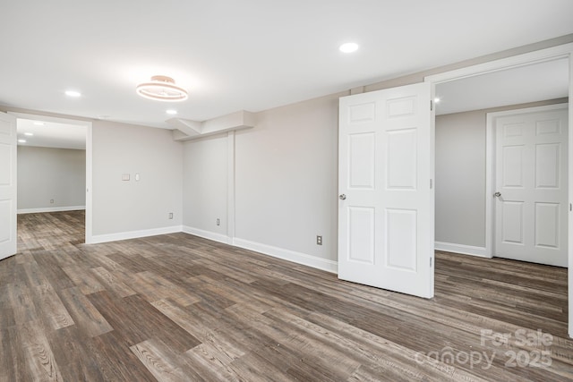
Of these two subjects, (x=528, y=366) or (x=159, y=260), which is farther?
(x=159, y=260)

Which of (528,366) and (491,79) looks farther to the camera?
(491,79)

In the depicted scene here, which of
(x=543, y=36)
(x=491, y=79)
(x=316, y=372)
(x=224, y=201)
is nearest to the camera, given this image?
(x=316, y=372)

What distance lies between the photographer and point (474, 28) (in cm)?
201

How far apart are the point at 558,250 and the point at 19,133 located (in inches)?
434

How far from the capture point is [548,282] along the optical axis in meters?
3.16

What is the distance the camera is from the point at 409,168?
109 inches

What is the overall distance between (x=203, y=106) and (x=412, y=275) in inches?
140

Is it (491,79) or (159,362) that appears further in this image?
(491,79)

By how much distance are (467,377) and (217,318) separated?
179cm

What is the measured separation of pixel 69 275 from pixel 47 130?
475 centimetres

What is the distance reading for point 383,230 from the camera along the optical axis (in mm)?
2941

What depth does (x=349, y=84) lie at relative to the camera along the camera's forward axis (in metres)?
3.18

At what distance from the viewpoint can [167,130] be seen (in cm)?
602

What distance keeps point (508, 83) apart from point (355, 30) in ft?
7.65

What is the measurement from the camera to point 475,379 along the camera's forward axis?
161cm

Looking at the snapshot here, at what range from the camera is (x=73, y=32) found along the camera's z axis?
206cm

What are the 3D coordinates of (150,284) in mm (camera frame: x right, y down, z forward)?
(-1516, 1041, 3107)

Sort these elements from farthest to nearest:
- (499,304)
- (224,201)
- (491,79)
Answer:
(224,201) → (491,79) → (499,304)

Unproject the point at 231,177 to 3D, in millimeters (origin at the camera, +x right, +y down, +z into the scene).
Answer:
(-976, -238, 4930)

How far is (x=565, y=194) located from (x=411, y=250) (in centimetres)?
266

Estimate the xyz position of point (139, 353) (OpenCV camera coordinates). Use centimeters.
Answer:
(-98, 108, 185)

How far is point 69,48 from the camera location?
2.32m
